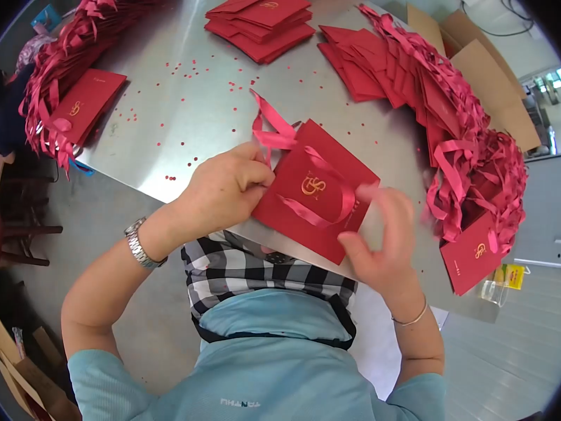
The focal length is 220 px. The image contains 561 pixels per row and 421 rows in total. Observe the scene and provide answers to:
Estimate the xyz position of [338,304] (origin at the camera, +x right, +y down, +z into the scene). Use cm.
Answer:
(12.3, 19.4, 40.5)

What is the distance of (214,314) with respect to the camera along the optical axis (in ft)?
1.222

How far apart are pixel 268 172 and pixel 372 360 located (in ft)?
4.858

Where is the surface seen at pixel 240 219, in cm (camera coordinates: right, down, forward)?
(-4.0, 0.9, 20.9)

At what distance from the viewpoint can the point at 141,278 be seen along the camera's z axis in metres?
0.188

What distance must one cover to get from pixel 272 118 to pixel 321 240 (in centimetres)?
17.1

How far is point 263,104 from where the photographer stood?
0.274 metres

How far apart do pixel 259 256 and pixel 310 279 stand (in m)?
0.127

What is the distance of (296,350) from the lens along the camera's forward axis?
258 millimetres

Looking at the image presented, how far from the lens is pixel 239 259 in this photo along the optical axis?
456 millimetres

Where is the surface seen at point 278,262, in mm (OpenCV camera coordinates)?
(-3, 118, 478)

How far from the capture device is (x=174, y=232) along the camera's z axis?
183mm

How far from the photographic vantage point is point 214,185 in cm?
19.2

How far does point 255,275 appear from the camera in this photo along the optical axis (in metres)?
0.448

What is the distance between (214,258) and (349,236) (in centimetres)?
32.0

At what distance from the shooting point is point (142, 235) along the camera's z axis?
0.175 m
